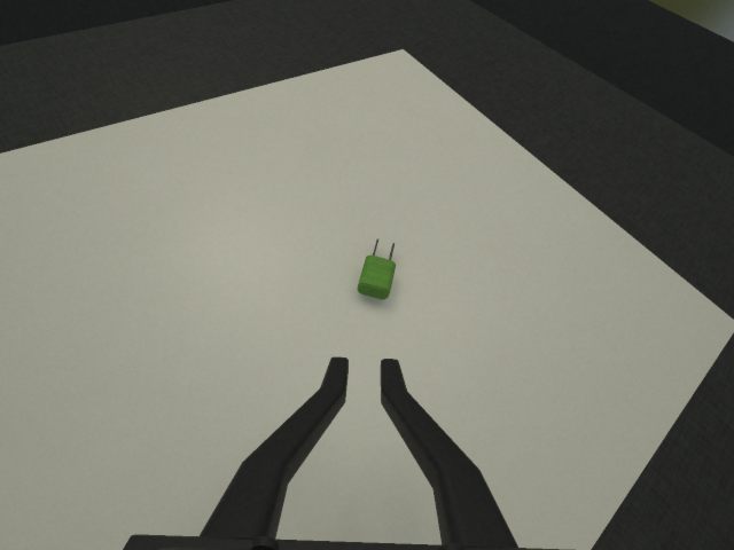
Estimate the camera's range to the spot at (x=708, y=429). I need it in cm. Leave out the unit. 21.2
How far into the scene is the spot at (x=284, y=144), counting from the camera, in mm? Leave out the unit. 290
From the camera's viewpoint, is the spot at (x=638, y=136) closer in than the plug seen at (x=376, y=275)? No.
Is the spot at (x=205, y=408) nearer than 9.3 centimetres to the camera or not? No.
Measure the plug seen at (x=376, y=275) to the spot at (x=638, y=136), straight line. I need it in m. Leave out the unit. 0.396
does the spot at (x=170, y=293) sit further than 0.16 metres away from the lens Yes.
